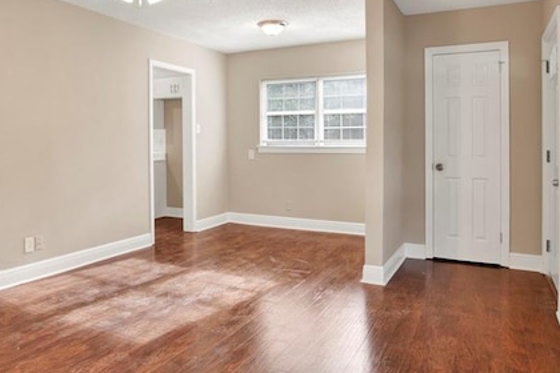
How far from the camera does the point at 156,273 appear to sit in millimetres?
4399

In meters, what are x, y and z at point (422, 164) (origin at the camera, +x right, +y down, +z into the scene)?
(1.51, -0.25, 5.08)

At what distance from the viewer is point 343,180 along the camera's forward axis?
6.37m

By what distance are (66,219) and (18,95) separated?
1.28 m

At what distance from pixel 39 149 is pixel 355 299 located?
310cm

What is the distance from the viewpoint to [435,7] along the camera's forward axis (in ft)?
15.4

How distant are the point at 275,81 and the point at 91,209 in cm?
333

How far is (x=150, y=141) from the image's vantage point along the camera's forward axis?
5.43 m

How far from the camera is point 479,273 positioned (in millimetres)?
4640

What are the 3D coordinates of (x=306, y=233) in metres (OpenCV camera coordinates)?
(0.34, 0.63, 6.39)

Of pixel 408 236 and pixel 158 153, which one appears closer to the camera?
pixel 408 236

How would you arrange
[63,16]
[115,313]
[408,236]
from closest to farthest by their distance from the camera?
[115,313] → [63,16] → [408,236]

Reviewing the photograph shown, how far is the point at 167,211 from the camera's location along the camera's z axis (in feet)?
25.3

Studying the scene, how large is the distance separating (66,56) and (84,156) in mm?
1020

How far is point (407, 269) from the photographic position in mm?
4733

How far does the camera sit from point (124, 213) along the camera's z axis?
512 centimetres

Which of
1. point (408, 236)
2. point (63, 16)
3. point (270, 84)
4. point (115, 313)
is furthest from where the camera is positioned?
point (270, 84)

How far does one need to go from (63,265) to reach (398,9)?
13.8 ft

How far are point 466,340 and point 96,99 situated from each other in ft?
13.0

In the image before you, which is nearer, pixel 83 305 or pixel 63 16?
pixel 83 305

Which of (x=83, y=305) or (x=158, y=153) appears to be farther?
(x=158, y=153)

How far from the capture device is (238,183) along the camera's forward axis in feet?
23.2

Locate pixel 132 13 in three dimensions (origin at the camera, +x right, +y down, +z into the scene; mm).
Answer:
(-1587, -1859, 4678)
